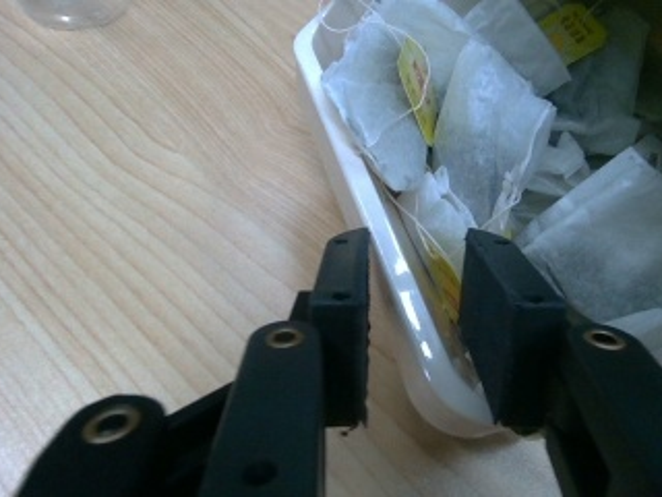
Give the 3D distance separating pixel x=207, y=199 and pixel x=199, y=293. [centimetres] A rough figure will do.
Approximately 4 centimetres.
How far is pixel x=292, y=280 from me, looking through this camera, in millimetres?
It's roughly 167 millimetres from the lens.
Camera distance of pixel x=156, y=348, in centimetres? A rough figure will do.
Looks like 15 centimetres.
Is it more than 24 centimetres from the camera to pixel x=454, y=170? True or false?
false
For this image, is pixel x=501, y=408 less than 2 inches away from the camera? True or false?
false
